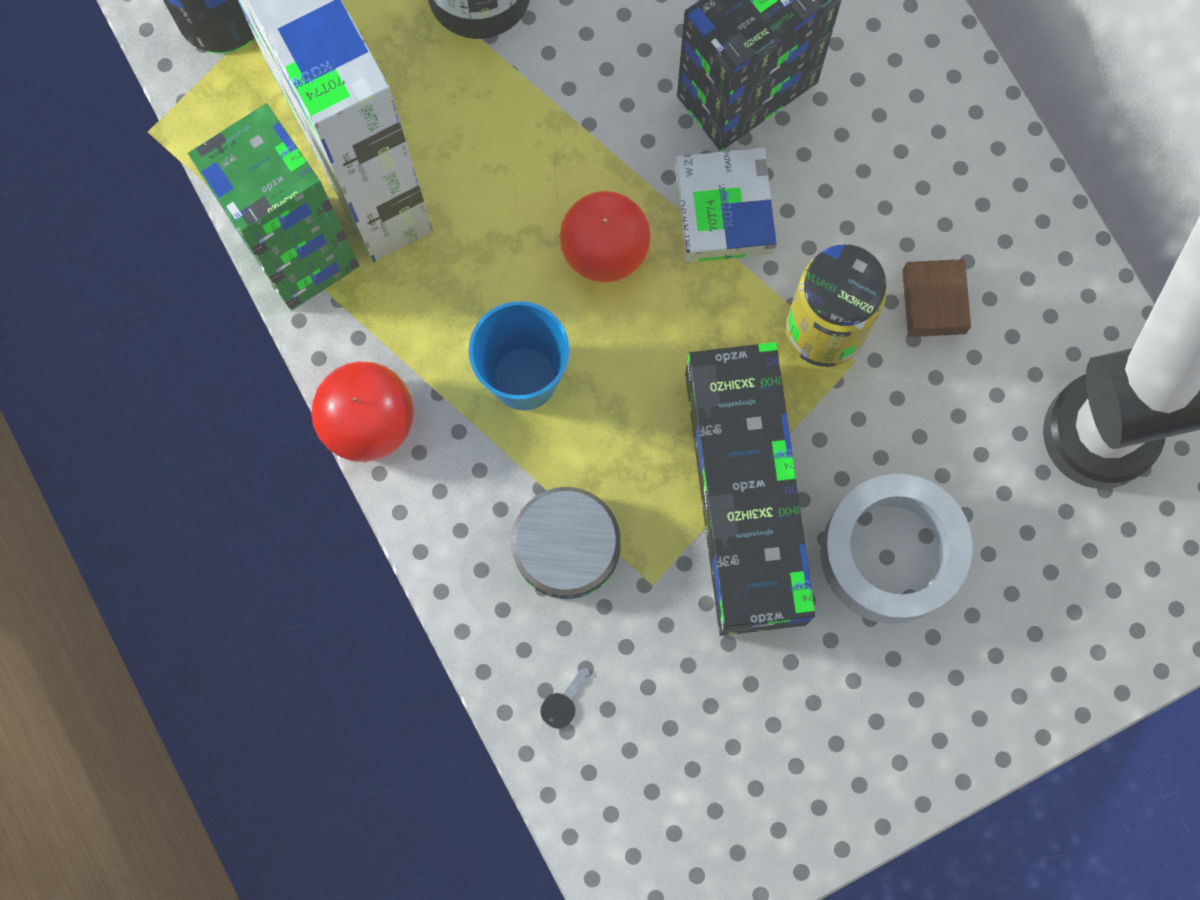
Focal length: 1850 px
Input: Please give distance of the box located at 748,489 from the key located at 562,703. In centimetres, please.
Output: 22 cm
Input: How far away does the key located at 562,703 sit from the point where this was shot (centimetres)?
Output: 144 cm
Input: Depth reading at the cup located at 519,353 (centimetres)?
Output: 149 cm
